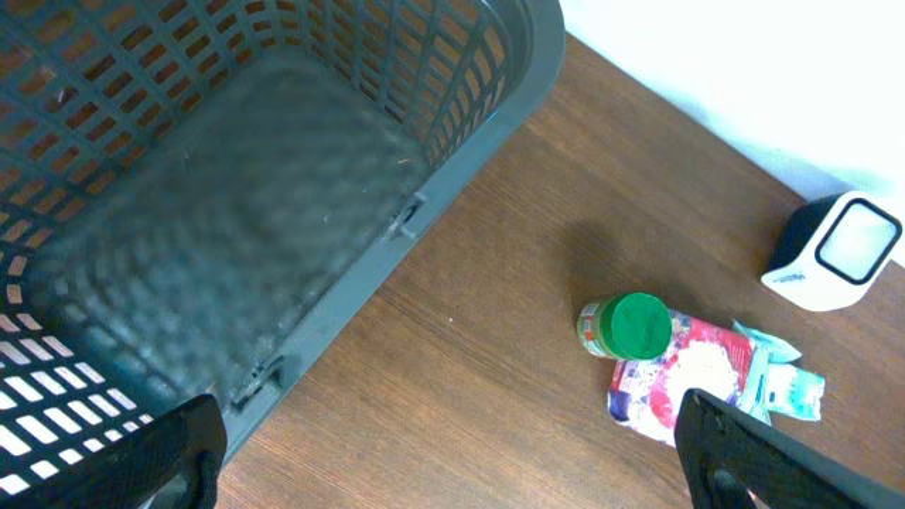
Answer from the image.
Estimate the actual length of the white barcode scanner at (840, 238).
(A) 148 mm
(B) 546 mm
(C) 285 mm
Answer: A
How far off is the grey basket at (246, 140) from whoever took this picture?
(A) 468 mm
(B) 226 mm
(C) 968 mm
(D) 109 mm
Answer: A
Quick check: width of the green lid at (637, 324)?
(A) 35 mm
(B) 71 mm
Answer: B
